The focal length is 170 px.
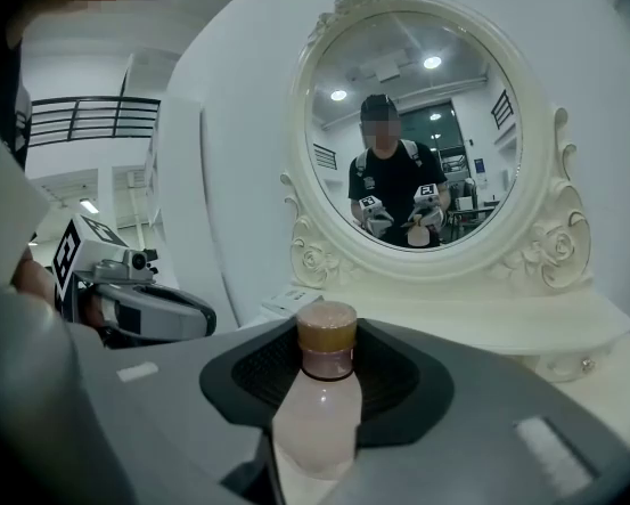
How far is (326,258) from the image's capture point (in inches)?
16.30

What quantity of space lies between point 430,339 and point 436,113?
0.374 meters

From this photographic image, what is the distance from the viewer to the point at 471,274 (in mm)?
225

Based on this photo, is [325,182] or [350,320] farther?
[325,182]

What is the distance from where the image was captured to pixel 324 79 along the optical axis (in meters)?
0.306

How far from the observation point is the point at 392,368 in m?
0.060

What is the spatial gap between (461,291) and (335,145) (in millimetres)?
401

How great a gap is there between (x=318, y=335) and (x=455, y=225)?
0.317 meters

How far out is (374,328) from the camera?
8.1 centimetres

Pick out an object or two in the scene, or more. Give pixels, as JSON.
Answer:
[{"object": "small bottle", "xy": [318, 406]}]

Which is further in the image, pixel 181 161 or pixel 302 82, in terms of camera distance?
pixel 181 161

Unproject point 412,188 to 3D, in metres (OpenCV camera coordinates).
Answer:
(0.187, -0.122, 0.285)

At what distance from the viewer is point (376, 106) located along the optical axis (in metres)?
0.272

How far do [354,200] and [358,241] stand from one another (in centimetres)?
9.4

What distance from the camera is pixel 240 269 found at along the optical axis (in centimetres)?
79.2

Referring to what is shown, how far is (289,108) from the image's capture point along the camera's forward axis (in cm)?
35.8

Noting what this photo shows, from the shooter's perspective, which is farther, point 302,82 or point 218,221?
point 218,221

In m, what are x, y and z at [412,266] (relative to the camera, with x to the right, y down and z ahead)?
(0.177, 0.027, 0.284)
